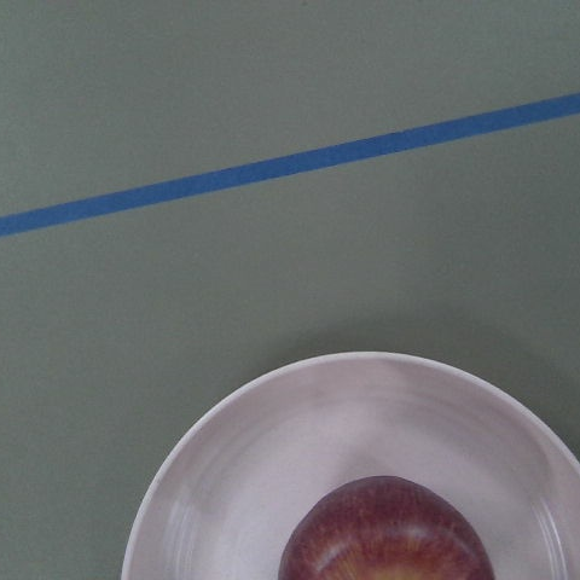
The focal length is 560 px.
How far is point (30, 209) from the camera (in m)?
0.283
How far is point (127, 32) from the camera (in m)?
0.292
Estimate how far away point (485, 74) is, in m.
0.275
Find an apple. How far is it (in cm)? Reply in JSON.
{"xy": [381, 528], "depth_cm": 18.8}
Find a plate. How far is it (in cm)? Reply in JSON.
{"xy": [322, 423], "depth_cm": 25.4}
